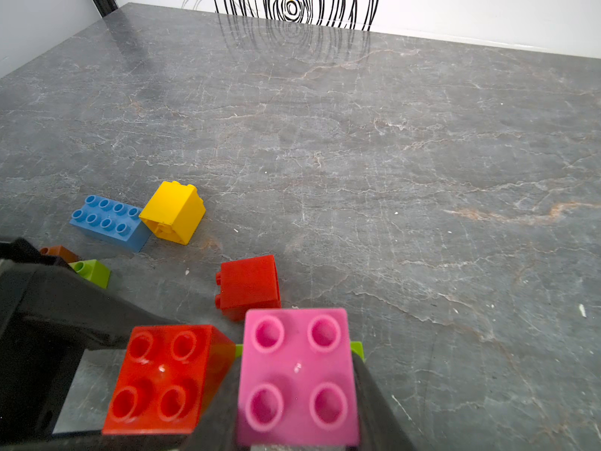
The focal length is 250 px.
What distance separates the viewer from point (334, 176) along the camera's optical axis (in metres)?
0.264

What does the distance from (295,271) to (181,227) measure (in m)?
0.104

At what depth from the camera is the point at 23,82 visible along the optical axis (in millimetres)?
385

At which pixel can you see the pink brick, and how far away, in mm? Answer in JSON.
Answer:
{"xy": [295, 371], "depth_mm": 69}

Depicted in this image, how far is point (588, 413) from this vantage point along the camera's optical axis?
6.21 inches

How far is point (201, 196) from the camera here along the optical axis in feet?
0.838

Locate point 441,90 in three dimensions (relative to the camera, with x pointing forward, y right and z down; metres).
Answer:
(0.336, 0.187, -0.166)

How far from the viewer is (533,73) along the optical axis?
0.349 meters

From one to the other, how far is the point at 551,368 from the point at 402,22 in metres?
0.469

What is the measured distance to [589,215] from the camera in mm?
230

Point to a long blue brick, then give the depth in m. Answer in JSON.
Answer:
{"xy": [108, 220], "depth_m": 0.216}

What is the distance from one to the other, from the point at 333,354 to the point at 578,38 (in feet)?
1.799

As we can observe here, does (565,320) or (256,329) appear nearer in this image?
(256,329)

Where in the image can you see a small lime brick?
(92, 272)

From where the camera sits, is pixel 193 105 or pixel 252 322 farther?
pixel 193 105

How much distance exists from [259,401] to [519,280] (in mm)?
228

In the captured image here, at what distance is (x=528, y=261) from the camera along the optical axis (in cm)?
21.0

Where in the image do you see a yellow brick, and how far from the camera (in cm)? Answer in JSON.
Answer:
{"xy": [172, 212], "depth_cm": 20.6}

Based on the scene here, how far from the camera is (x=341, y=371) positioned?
2.73 inches

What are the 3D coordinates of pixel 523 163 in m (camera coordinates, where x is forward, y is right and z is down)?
(0.265, 0.231, -0.060)

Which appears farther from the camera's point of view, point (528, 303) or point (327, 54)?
point (327, 54)
